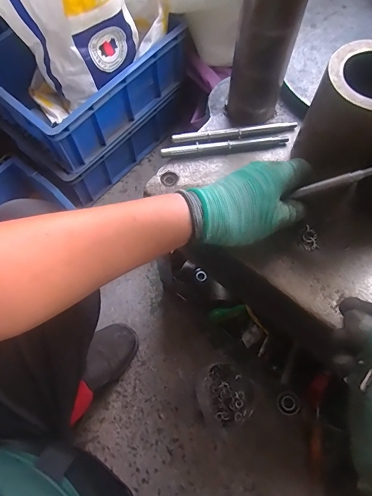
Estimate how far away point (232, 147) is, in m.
0.45
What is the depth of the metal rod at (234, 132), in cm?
46.1
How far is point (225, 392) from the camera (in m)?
0.71
